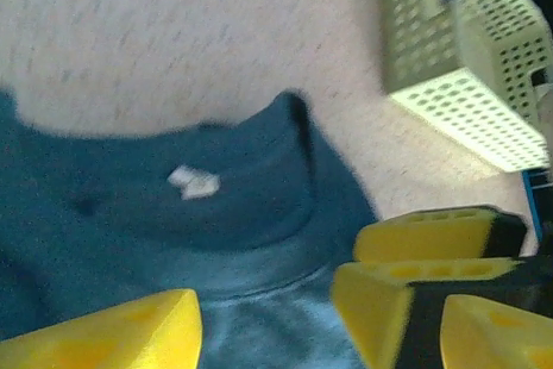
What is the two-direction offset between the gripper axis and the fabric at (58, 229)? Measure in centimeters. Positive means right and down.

(-9.0, 2.4)

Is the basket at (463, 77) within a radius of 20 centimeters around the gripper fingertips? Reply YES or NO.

NO

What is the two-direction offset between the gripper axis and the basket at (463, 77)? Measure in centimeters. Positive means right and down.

(11.5, 4.7)

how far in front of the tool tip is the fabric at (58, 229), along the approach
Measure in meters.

0.059

